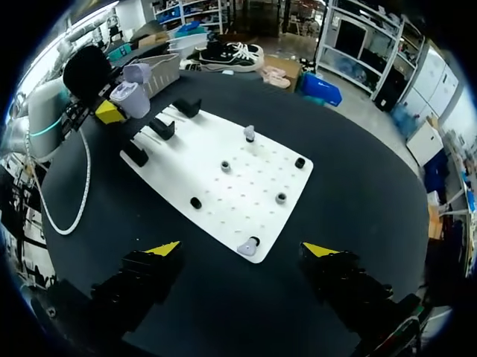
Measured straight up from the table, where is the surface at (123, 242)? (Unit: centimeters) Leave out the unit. 0
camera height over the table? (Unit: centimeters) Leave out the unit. 18
